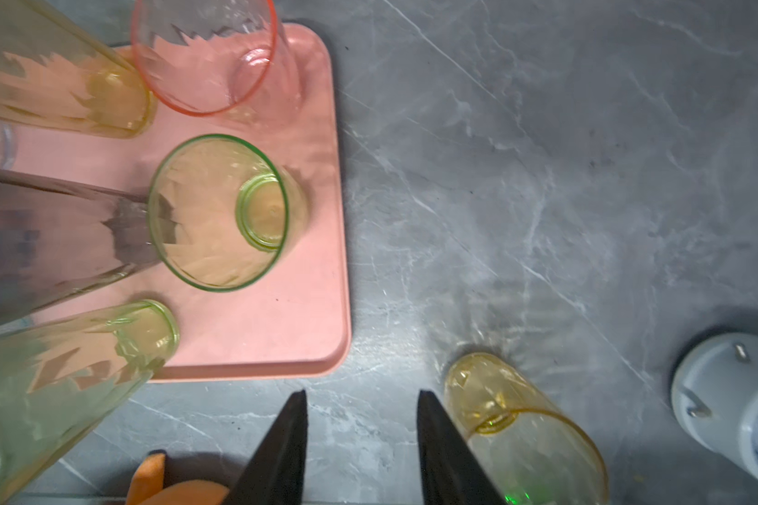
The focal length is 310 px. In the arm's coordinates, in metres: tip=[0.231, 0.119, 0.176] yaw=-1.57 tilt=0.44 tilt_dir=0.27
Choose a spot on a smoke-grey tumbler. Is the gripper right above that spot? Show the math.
Smoke-grey tumbler: at (19, 232)
Spot straight below the gripper: (379, 290)
Error right in the image ≈ -0.169 m
Error up in the image ≈ 0.048 m
Image right, in the arm's axes = (cos(yaw), sin(yaw)) = (cos(-1.57), sin(-1.57)) = (0.001, -1.000)
Image up, in the arm's axes = (-sin(yaw), cos(yaw)) = (1.000, 0.001)
Move = error right · image right + error up · image up = -0.169 · (0.001, -1.000) + 0.048 · (1.000, 0.001) = (0.048, 0.169) m
New position = tip + move = (0.231, 0.119) + (0.048, 0.169) = (0.279, 0.288) m
Length of the move = √(0.048² + 0.169²) = 0.176 m
Lined up (within 0.02 m)? 0.176 ≥ 0.02, so no
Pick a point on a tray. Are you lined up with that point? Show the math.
Tray: at (318, 276)
Spot straight below the gripper: (379, 290)
Error right in the image ≈ -0.052 m
Error up in the image ≈ 0.011 m
Image right, in the arm's axes = (cos(yaw), sin(yaw)) = (cos(-1.57), sin(-1.57)) = (0.001, -1.000)
Image up, in the arm's axes = (-sin(yaw), cos(yaw)) = (1.000, 0.001)
Move = error right · image right + error up · image up = -0.052 · (0.001, -1.000) + 0.011 · (1.000, 0.001) = (0.011, 0.052) m
New position = tip + move = (0.231, 0.119) + (0.011, 0.052) = (0.242, 0.171) m
Length of the move = √(0.011² + 0.052²) = 0.053 m
Lined up (within 0.02 m)? 0.053 ≥ 0.02, so no
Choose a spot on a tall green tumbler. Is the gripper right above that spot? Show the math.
Tall green tumbler: at (19, 394)
Spot straight below the gripper: (379, 290)
Error right in the image ≈ -0.176 m
Error up in the image ≈ -0.029 m
Image right, in the arm's axes = (cos(yaw), sin(yaw)) = (cos(-1.57), sin(-1.57)) = (0.001, -1.000)
Image up, in the arm's axes = (-sin(yaw), cos(yaw)) = (1.000, 0.001)
Move = error right · image right + error up · image up = -0.176 · (0.001, -1.000) + (-0.029) · (1.000, 0.001) = (-0.029, 0.176) m
New position = tip + move = (0.231, 0.119) + (-0.029, 0.176) = (0.202, 0.295) m
Length of the move = √((-0.029)² + 0.176²) = 0.178 m
Lined up (within 0.02 m)? 0.178 ≥ 0.02, so no
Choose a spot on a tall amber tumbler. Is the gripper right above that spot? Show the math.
Tall amber tumbler: at (19, 61)
Spot straight below the gripper: (379, 290)
Error right in the image ≈ -0.188 m
Error up in the image ≈ 0.132 m
Image right, in the arm's axes = (cos(yaw), sin(yaw)) = (cos(-1.57), sin(-1.57)) = (0.001, -1.000)
Image up, in the arm's axes = (-sin(yaw), cos(yaw)) = (1.000, 0.001)
Move = error right · image right + error up · image up = -0.188 · (0.001, -1.000) + 0.132 · (1.000, 0.001) = (0.132, 0.188) m
New position = tip + move = (0.231, 0.119) + (0.132, 0.188) = (0.363, 0.307) m
Length of the move = √(0.132² + 0.188²) = 0.230 m
Lined up (within 0.02 m)? 0.230 ≥ 0.02, so no
